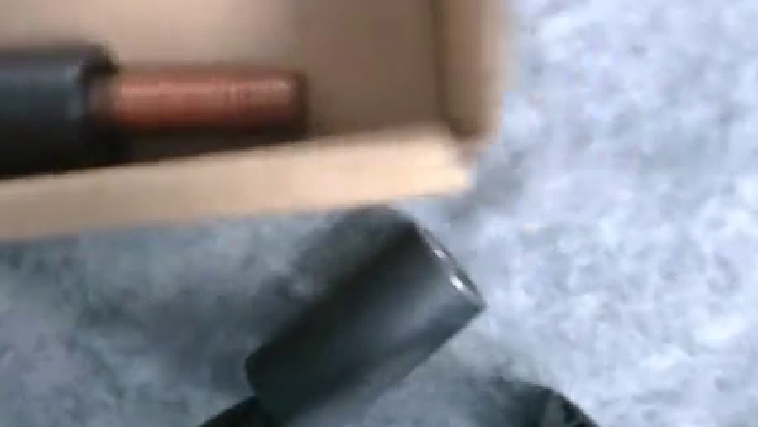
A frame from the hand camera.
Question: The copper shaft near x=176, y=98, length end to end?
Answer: 30 mm

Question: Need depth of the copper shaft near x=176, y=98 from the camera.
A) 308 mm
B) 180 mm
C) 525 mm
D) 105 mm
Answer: D)

